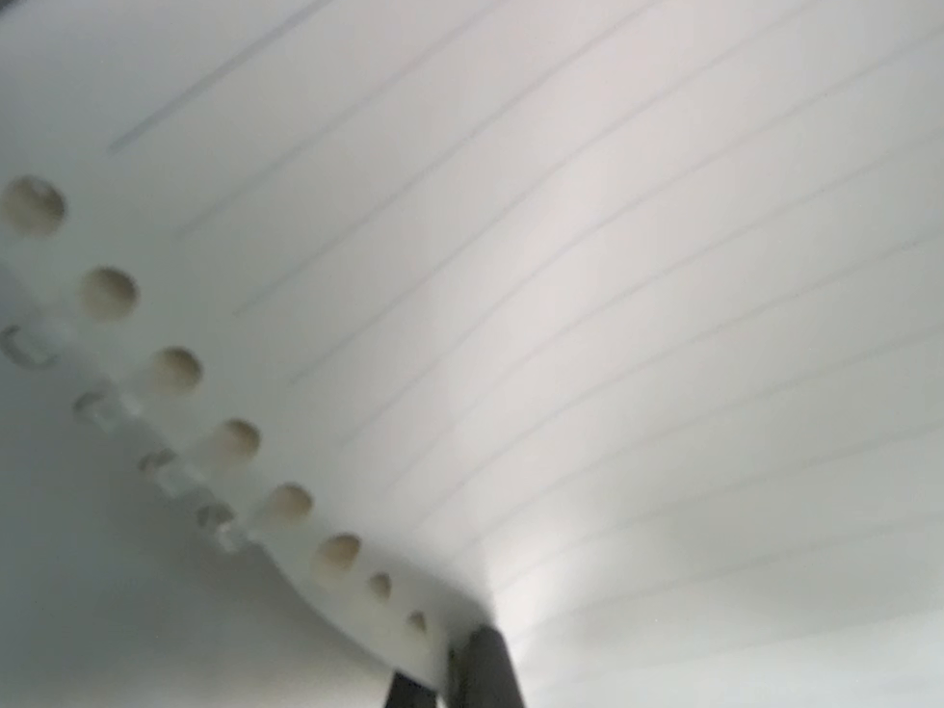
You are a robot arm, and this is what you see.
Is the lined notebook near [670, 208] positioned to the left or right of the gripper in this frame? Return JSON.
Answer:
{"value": "right"}
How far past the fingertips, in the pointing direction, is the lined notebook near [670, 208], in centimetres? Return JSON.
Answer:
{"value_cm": 0.7}
